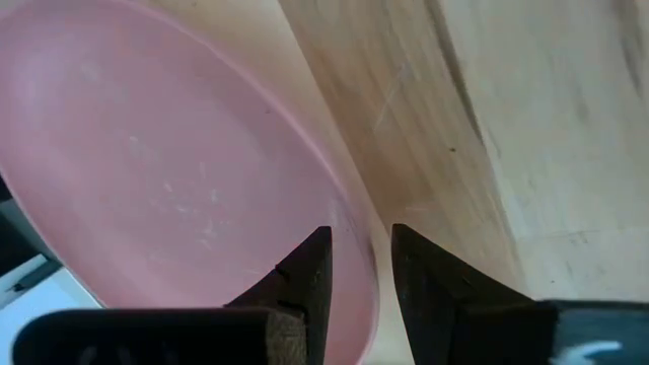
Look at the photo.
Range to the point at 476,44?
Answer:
9.0 centimetres.
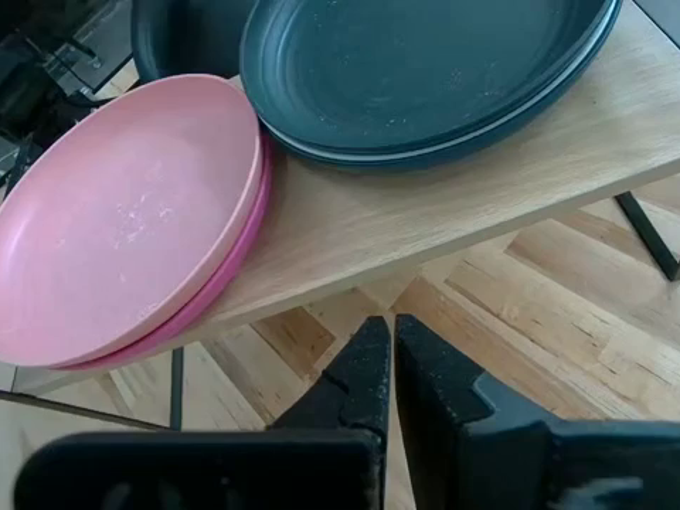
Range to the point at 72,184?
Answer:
31.5 centimetres.
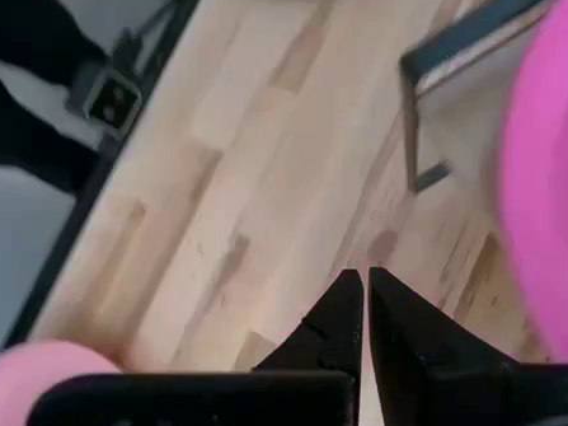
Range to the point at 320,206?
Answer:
32.8 centimetres.
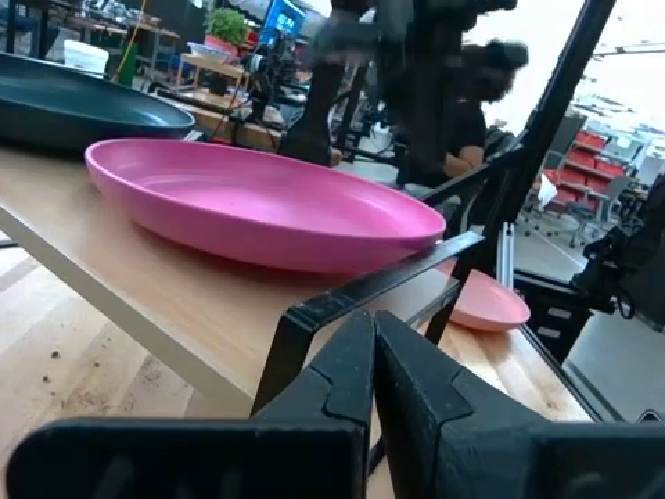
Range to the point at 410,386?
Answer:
7.0 centimetres.
